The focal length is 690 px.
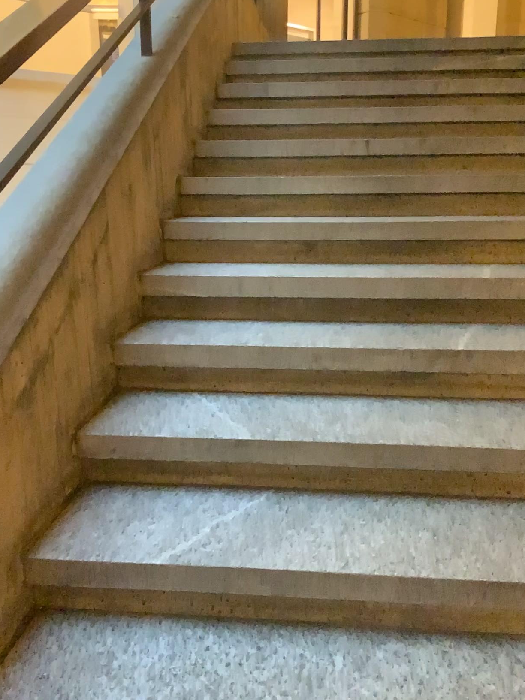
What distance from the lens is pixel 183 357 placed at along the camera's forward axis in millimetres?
2020

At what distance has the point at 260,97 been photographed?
11.8 feet

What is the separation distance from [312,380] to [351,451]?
0.37 m

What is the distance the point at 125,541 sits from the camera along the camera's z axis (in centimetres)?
148

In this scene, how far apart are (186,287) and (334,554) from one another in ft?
3.62

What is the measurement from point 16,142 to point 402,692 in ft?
4.99

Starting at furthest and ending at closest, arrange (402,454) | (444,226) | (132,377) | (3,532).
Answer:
(444,226) > (132,377) > (402,454) > (3,532)

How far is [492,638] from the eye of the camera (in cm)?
138

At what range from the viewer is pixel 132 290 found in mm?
2214

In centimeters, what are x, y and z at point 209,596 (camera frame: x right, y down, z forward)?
(-11, 52, 145)

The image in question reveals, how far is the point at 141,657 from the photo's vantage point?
1332 mm

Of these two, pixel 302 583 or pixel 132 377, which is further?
pixel 132 377

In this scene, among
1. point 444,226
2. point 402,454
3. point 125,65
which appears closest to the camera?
point 402,454

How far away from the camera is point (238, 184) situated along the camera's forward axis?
114 inches

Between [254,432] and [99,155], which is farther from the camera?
[99,155]

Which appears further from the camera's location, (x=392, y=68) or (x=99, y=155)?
(x=392, y=68)

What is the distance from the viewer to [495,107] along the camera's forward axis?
10.8 ft

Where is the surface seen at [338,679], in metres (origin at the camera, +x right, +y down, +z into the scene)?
(0.14, 0.62, 1.27)

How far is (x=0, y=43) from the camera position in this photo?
156cm

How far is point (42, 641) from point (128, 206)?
51.7 inches

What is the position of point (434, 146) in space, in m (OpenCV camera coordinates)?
(0.75, -0.89, 3.02)

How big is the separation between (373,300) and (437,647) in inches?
44.2

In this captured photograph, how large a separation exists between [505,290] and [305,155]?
1.29m
